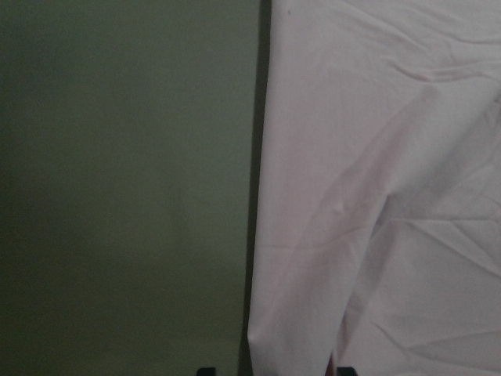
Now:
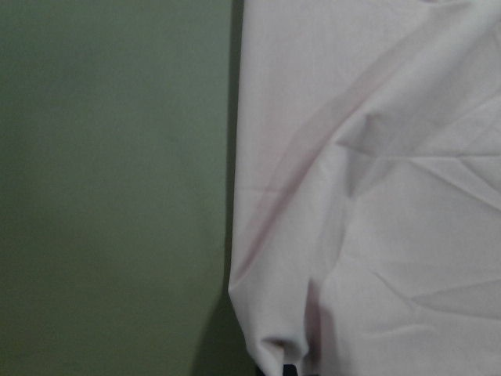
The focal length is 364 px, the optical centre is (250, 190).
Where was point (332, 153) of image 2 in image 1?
[342, 215]
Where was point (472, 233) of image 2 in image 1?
[462, 289]
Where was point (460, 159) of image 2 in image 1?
[453, 222]
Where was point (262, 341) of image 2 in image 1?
out of view
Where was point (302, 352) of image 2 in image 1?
out of view
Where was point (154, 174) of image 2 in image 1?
[187, 230]
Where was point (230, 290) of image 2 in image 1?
[250, 338]
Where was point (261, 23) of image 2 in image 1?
[284, 98]
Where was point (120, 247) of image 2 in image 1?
[154, 294]
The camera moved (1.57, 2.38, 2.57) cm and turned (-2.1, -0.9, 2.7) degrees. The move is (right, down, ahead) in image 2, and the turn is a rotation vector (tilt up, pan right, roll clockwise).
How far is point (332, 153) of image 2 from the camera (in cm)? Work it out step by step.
In image 1: (342, 215)
Lens distortion: small
Corrected for the turn = (342, 215) rotated by (2.1, 0.9, -2.7) degrees = (349, 197)
Parallax in y = 197 - 153 = 44 px
Pixels from centre = 197 - 190 = 7 px
Depth = (focal length * move down - pixels from centre * move ahead) / parallax = (364 * 2.38 - 7 * 2.57) / 44 = (866.32 - 17.99) / 44 = 848.33 / 44 = 19.3 cm
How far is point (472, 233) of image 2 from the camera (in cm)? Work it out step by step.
In image 1: (462, 289)
Lens distortion: small
Corrected for the turn = (462, 289) rotated by (2.1, 0.9, -2.7) degrees = (472, 265)
Parallax in y = 265 - 233 = 32 px
Pixels from centre = 265 - 190 = 75 px
Depth = (focal length * move down - pixels from centre * move ahead) / parallax = (364 * 2.38 - 75 * 2.57) / 32 = (866.32 - 192.75) / 32 = 673.57 / 32 = 21.0 cm
